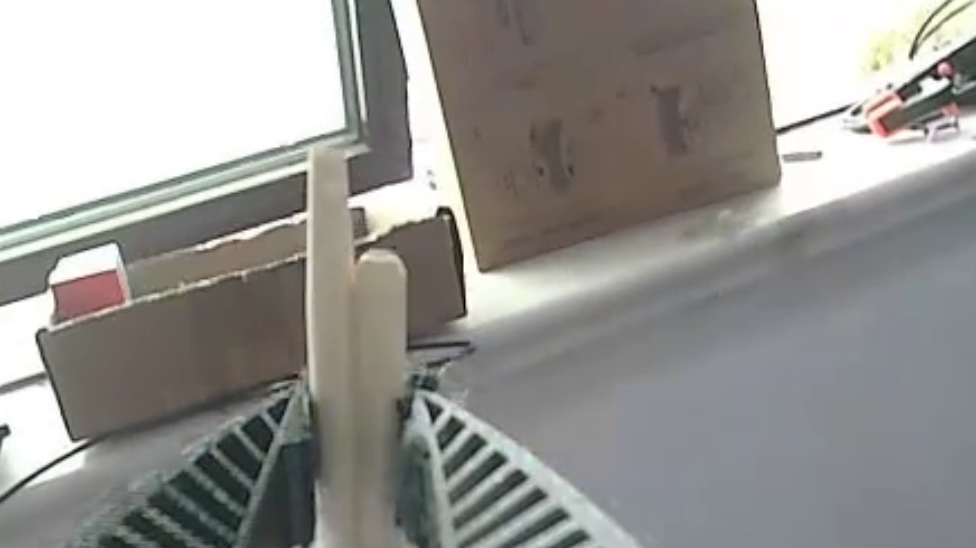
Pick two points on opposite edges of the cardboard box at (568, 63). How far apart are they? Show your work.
Actual size ≈ 18.3 cm
Opposite edges: (439, 97), (755, 15)
Apparent size = √((755 - 439)² + (97 - 15)²) = 326 px
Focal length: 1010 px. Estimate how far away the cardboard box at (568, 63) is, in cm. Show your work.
Distance from the camera = focal length · actual size / apparent size = 1010 · 18.3 / 326 = 56.7 cm
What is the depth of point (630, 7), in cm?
54.1
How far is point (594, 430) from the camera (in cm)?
51.6
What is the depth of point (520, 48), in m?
0.534
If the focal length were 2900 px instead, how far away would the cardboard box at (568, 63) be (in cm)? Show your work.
Distance from the camera = focal length · actual size / apparent size = 2900 · 18.3 / 326 = 162.8 cm
